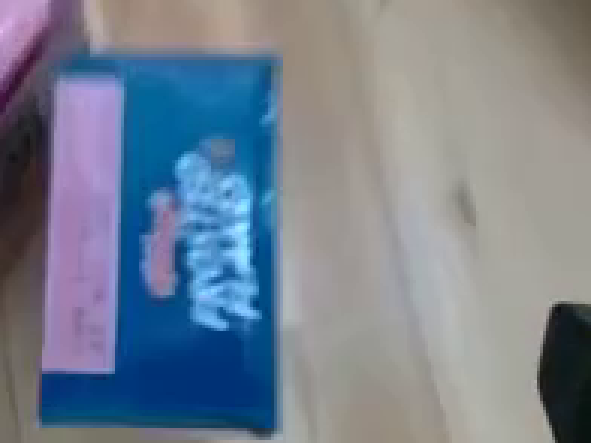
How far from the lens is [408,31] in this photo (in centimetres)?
31.6

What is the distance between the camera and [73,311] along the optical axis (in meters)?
0.174

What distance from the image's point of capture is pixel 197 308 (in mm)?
178

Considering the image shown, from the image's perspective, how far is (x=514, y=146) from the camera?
0.314 metres

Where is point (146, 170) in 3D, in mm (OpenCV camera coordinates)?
(-29, -10, 183)

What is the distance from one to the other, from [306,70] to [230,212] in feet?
0.433

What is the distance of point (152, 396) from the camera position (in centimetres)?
17.3

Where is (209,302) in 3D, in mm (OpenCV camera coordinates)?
(-16, 15, 179)

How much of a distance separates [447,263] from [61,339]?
15.5 centimetres

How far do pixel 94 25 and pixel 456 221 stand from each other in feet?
0.412

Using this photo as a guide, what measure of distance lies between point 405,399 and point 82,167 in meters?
0.143

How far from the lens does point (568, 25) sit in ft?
1.071

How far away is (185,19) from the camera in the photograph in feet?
0.996

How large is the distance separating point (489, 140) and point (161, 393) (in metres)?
0.171

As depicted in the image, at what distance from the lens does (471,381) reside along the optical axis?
0.294 metres

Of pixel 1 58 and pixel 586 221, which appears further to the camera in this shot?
pixel 586 221

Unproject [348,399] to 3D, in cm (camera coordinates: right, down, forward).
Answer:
(1.4, 5.0, 28.7)

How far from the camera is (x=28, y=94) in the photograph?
0.634 feet

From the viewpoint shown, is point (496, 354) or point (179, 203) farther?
point (496, 354)

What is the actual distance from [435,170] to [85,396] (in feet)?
0.537
